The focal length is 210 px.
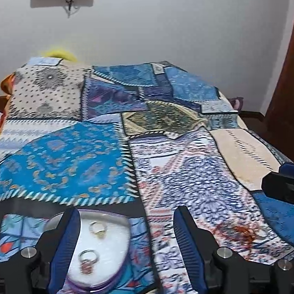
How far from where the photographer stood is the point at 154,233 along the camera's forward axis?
241 mm

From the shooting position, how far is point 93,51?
1.355 metres

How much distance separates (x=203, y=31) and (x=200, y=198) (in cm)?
161.0

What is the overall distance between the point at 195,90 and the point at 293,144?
59.26 inches

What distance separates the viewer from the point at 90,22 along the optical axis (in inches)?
48.06

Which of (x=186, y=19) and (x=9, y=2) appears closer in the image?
(x=9, y=2)

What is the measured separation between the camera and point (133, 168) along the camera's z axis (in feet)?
1.142

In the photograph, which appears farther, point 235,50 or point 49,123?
point 235,50

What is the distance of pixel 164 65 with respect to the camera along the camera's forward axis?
889 mm

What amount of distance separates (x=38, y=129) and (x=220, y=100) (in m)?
0.646

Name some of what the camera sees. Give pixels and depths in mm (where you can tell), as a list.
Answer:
- red bracelet (240, 234)
- heart-shaped box (108, 276): 177 mm
- bed (242, 149): 439 mm

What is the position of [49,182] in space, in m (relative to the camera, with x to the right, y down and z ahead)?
(-0.143, 0.051, 0.287)

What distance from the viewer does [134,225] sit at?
266 mm

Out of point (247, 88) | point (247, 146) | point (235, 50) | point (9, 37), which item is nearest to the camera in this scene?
point (247, 146)

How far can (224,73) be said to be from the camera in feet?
5.829

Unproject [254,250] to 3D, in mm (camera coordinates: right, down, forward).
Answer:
(127, 117, 206)

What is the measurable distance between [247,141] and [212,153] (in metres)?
0.176

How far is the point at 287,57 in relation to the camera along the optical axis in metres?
1.687
